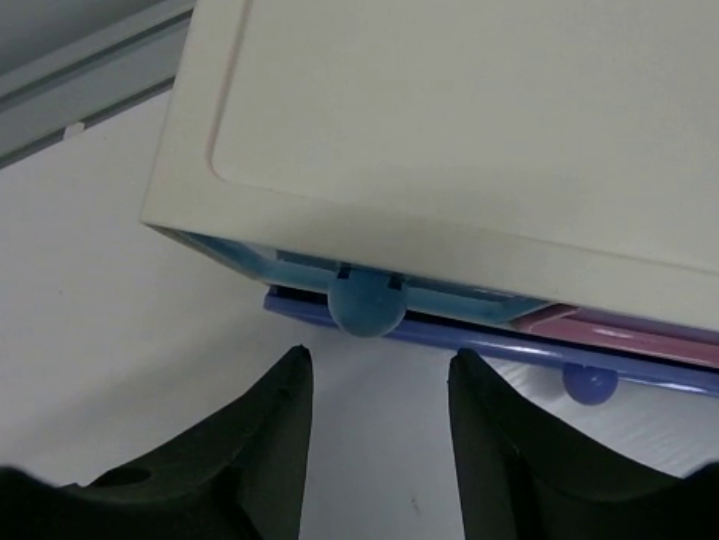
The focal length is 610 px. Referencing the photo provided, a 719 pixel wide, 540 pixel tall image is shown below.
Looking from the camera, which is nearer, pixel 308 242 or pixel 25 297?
pixel 308 242

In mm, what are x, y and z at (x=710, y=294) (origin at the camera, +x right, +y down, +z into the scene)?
(58, 4, 98)

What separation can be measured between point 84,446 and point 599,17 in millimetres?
254

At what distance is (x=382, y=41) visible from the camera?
10.9 cm

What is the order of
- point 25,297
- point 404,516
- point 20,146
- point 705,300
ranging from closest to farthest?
point 705,300 → point 404,516 → point 25,297 → point 20,146

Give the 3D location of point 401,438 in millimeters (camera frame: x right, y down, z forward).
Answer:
(18, 70, 253)

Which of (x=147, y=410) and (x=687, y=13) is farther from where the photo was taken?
(x=147, y=410)

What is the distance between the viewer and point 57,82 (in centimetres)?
30.8

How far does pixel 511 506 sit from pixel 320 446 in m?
0.19

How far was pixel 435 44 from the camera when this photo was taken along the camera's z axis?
0.11 m

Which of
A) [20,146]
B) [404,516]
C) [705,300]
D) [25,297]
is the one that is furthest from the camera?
[20,146]

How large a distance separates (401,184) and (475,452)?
0.05m

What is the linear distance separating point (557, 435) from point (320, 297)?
113 mm

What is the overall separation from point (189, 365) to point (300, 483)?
147 mm

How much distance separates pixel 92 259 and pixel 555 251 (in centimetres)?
23.3

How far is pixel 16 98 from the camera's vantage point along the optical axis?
308 millimetres

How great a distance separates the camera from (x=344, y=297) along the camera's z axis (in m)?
0.14

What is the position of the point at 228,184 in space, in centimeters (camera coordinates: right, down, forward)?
(-2.3, -1.5, 10.6)

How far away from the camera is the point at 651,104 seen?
0.341 feet

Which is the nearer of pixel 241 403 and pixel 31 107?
pixel 241 403

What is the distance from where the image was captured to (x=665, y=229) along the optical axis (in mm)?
100

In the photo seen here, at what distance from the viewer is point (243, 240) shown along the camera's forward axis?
0.345 feet

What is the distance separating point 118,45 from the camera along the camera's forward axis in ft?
1.01
